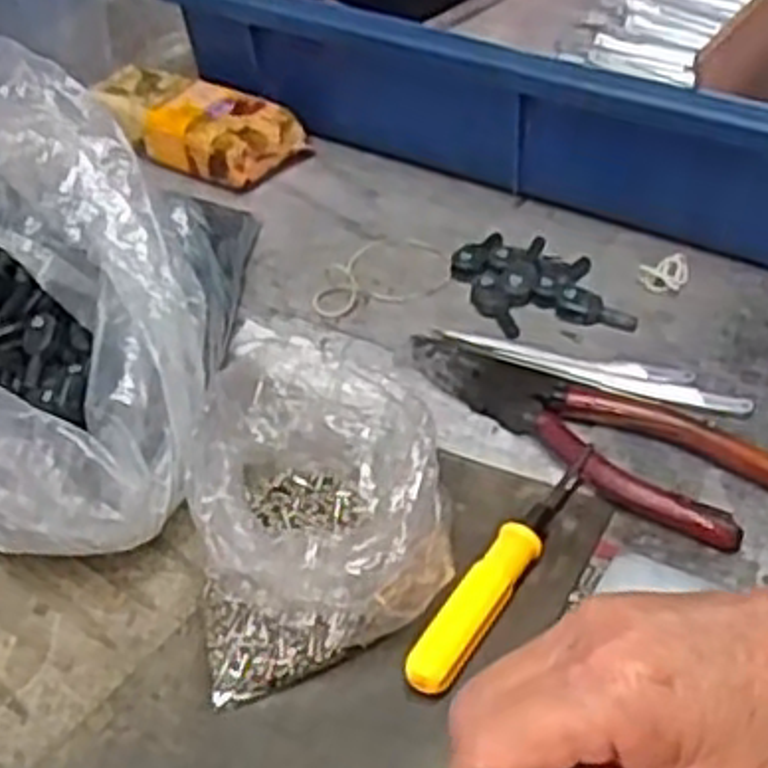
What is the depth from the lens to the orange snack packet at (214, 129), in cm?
58.8
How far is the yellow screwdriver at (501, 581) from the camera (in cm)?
39.2
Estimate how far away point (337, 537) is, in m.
0.37
